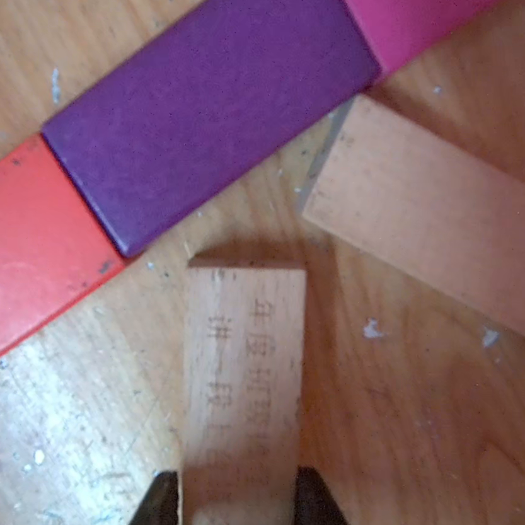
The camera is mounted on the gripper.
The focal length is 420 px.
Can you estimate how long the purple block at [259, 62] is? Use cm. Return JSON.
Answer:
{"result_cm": 5.9}
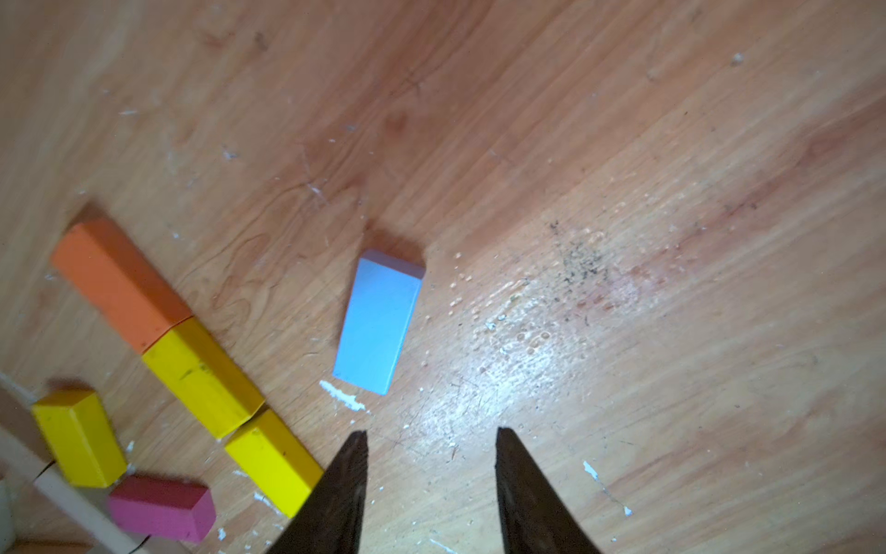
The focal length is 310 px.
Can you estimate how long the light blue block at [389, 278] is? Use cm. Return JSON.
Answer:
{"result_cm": 6.3}
